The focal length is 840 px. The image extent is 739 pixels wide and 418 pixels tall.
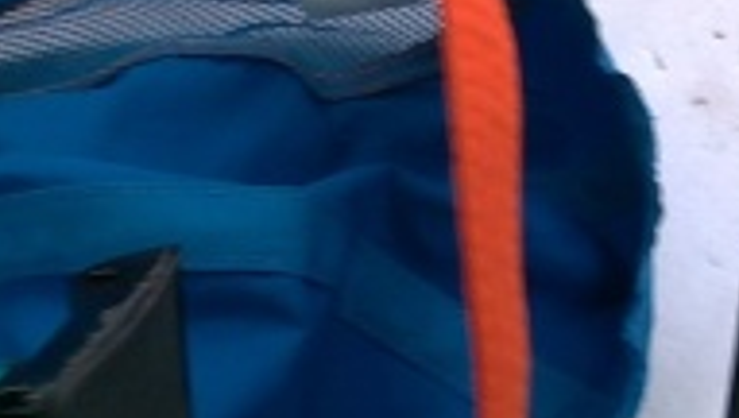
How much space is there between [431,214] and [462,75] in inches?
1.91

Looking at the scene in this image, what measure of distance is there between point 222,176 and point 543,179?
6.3 cm

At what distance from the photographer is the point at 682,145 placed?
0.179m

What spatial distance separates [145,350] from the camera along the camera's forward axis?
84 mm

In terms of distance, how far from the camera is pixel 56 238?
116 millimetres

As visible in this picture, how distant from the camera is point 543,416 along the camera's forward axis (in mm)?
144

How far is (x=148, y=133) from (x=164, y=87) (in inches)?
0.40

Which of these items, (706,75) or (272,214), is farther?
(706,75)

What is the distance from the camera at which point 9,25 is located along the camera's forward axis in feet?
0.526

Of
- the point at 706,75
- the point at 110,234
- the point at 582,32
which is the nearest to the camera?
the point at 110,234

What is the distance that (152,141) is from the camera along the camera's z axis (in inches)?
6.69

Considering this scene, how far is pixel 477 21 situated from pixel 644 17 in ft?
0.326

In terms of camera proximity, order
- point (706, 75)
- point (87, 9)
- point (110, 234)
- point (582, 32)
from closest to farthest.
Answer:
point (110, 234) < point (582, 32) < point (87, 9) < point (706, 75)

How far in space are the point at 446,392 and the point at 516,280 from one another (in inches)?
1.93

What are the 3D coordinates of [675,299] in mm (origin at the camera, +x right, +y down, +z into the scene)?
(59, 18, 161)

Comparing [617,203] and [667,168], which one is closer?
[617,203]

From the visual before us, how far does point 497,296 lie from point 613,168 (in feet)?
0.168

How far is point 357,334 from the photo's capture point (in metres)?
0.146

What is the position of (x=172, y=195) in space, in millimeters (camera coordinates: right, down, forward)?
(-27, -2, 114)

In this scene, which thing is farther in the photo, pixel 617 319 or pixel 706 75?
pixel 706 75

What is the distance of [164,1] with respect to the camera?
169 mm

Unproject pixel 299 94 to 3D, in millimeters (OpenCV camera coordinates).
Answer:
(-14, -24, 178)

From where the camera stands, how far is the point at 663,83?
0.187 meters
